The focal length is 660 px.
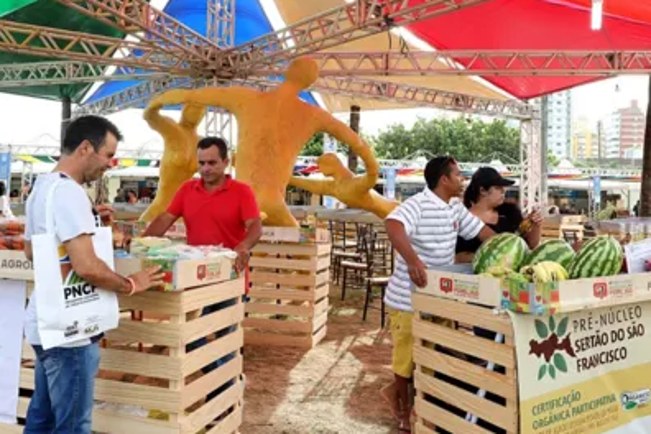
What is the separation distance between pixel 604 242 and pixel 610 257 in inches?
3.6

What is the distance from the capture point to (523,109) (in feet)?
62.2

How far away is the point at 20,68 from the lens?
14715 millimetres

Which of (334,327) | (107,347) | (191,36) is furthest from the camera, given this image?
(191,36)

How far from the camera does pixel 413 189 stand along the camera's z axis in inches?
1332

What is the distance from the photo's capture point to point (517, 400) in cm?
308

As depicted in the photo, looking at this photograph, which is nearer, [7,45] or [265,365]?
[265,365]

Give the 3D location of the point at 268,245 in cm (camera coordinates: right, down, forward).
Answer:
(-58, 28, 668)

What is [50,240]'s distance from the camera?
2.39m

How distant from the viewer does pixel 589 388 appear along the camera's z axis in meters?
3.36

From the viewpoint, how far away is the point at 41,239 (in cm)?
237

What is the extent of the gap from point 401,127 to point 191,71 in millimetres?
36646

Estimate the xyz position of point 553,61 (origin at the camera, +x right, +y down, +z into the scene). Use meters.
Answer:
(4.34, -3.01, 13.01)

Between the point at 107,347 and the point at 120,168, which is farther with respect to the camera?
the point at 120,168

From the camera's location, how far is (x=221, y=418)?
3.66m

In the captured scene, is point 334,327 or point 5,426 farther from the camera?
point 334,327

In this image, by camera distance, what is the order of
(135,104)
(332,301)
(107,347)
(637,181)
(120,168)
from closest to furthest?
(107,347)
(332,301)
(135,104)
(120,168)
(637,181)

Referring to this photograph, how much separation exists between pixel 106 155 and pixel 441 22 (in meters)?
11.1

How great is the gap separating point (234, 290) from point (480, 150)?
1682 inches

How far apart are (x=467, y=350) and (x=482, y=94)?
1714cm

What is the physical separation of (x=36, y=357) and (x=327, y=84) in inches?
563

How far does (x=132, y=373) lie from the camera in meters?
3.09

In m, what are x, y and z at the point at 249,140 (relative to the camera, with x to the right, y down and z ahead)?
(-0.82, -0.82, 6.93)
